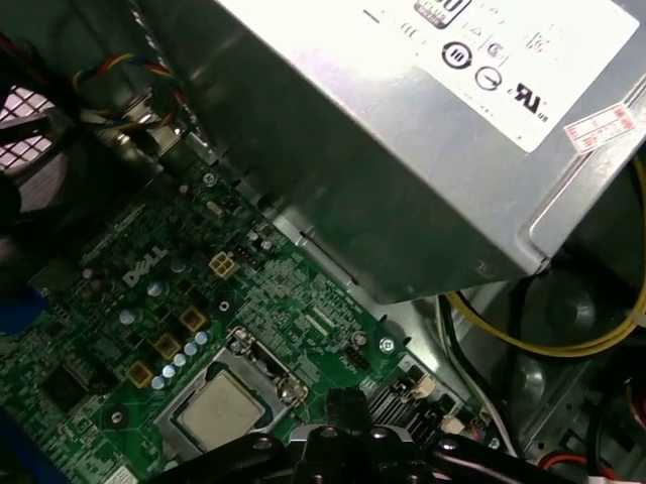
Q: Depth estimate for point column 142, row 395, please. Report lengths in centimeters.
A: 20.0
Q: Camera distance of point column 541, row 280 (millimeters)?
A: 233
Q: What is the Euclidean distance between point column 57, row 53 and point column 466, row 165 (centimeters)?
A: 14.7
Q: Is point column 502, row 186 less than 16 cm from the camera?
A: Yes.
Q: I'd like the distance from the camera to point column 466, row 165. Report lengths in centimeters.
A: 8.0
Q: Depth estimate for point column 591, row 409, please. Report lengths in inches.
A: 8.4
